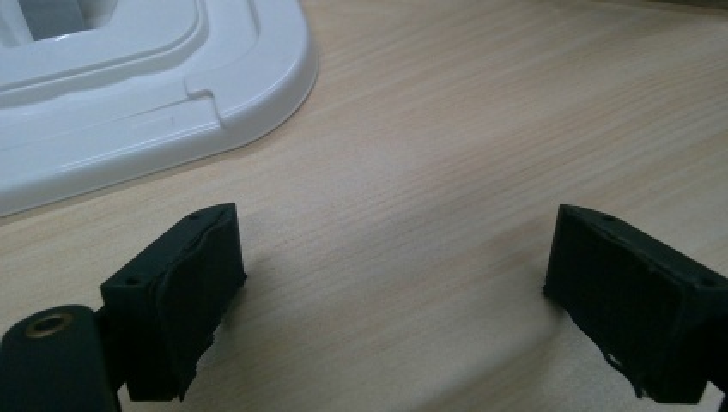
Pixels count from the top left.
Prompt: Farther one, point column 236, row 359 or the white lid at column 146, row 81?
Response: The white lid at column 146, row 81 lies farther out.

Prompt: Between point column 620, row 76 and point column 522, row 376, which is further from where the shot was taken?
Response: Point column 620, row 76 is further away.

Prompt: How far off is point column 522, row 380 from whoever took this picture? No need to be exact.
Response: 95 mm from the camera.

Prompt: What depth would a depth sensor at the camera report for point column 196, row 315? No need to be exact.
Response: Estimated at 71 mm.

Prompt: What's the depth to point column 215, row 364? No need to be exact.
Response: The depth is 96 mm.

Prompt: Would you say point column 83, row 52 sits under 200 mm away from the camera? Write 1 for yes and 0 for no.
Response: 1

